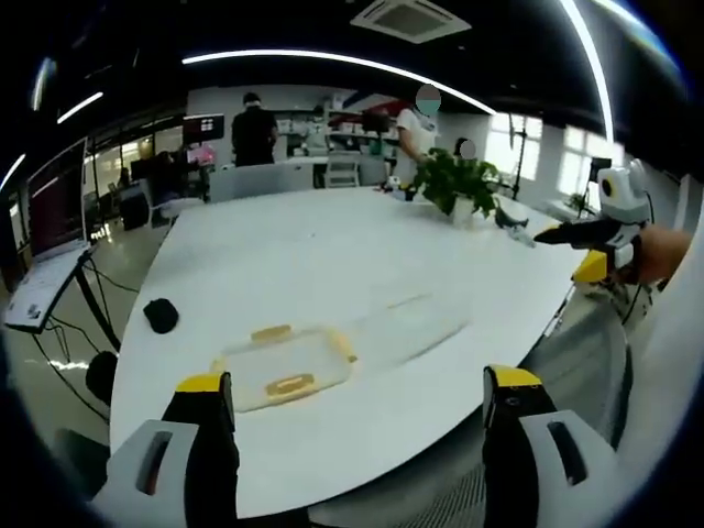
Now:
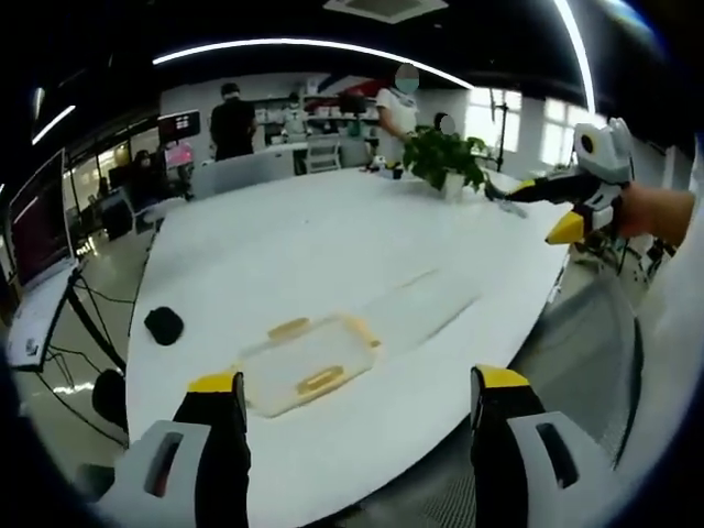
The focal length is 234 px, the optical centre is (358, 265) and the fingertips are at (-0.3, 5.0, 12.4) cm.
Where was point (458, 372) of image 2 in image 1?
[435, 395]
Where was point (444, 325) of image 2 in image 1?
[429, 347]
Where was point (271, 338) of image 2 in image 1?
[253, 340]
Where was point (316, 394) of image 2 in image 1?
[287, 397]
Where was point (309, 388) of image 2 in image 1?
[279, 391]
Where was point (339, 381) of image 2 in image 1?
[311, 388]
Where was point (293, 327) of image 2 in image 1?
[276, 333]
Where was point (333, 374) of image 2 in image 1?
[303, 381]
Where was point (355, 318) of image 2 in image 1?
[339, 332]
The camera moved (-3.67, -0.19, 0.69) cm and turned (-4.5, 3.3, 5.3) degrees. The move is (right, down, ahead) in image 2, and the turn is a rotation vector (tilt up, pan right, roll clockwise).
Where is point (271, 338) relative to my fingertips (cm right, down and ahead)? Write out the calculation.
In image 1: (253, 340)
Lens distortion: too large to triangulate
Depth by eye ≈ 31.5 cm
Right of the camera ≈ -12.8 cm
Down from the camera ≈ 10.7 cm
Offset = (right, down, depth) - fingertips = (-12.8, 10.7, 31.5) - (-0.3, 5.0, 12.4) = (-12.5, 5.7, 19.1) cm
Is that point where the fingertips would close? no
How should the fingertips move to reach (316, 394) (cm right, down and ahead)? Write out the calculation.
In image 1: (287, 397)
Lens distortion: too large to triangulate
Depth by eye ≈ 24.0 cm
Right of the camera ≈ -4.9 cm
Down from the camera ≈ 15.1 cm
Offset = (right, down, depth) - fingertips = (-4.9, 15.1, 24.0) - (-0.3, 5.0, 12.4) = (-4.6, 10.1, 11.6) cm
Is that point where the fingertips would close? no
